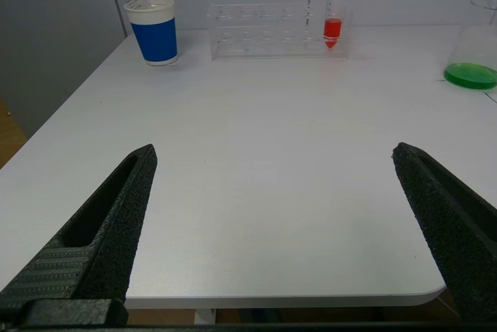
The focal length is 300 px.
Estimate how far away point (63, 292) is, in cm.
6.3
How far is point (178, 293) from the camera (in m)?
0.217
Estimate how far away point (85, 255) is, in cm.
7.1
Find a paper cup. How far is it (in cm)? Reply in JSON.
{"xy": [150, 18], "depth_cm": 46.0}
